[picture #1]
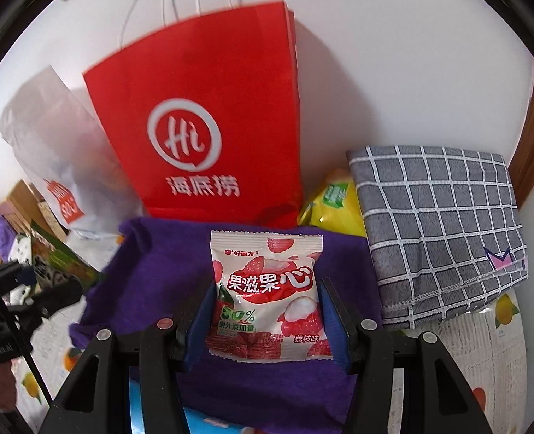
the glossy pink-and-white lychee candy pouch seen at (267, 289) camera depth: 10.2 cm
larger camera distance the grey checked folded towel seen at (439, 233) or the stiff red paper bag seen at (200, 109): The grey checked folded towel
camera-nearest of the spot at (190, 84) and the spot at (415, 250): The spot at (190, 84)
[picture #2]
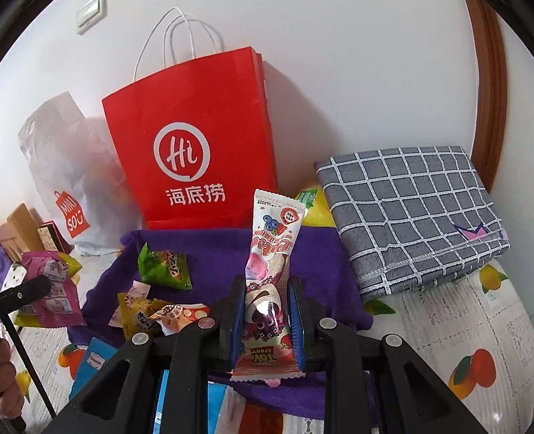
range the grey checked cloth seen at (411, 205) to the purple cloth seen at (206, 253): 31.9 cm
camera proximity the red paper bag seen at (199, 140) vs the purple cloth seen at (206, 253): The red paper bag
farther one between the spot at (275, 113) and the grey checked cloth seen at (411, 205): The spot at (275, 113)
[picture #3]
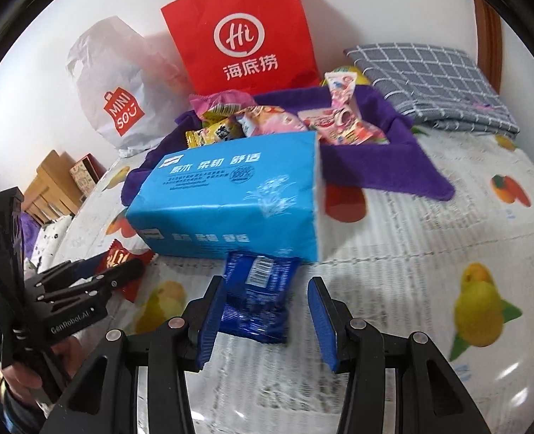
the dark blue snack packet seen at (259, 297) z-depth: 12.4 cm
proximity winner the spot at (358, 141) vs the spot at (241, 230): The spot at (241, 230)
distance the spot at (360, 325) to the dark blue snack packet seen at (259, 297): 6.7 cm
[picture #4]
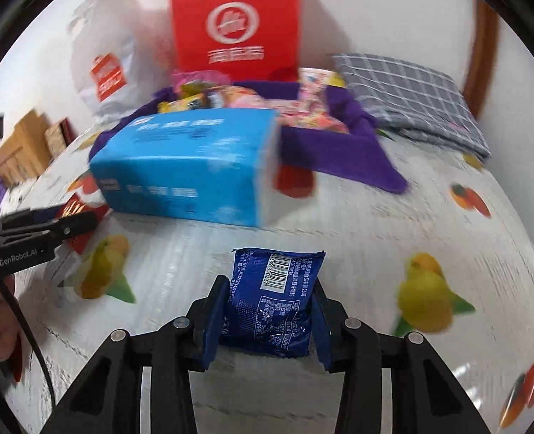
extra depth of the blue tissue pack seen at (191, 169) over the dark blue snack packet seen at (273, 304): 2.9 cm
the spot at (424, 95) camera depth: 30.9 cm
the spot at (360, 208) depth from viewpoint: 16.9 cm
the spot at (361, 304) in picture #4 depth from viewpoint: 11.5 cm
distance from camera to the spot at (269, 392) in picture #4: 8.2 cm
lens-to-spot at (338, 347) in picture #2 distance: 6.3 cm
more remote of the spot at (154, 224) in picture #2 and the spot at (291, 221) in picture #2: The spot at (154, 224) in picture #2
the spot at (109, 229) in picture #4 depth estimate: 15.9 cm
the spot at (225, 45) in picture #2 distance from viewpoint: 26.3 cm
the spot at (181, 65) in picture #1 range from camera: 14.5 cm
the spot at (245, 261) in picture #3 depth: 14.7 cm
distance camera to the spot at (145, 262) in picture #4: 13.7 cm
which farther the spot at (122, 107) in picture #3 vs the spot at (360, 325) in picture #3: The spot at (122, 107) in picture #3
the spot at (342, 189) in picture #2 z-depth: 29.9 cm
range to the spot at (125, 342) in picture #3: 5.9 cm
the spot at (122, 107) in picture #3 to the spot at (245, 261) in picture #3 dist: 42.5 cm
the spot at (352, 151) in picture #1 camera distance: 27.1 cm
